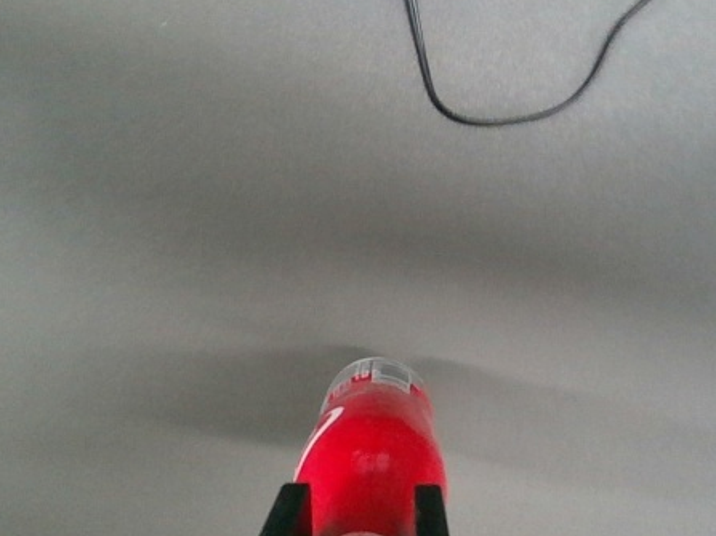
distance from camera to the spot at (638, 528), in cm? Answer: The spot at (638, 528) sits about 35 centimeters away.
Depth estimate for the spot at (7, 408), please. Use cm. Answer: It's 35 centimeters away.
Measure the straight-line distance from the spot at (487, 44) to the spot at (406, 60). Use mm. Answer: Around 42 millimeters, point to point.
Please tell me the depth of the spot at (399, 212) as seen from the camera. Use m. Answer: Somewhere near 0.33 meters.
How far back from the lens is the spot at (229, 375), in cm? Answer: 34 centimeters from the camera.
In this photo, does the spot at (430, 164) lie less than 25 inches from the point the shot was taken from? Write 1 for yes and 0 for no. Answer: 1
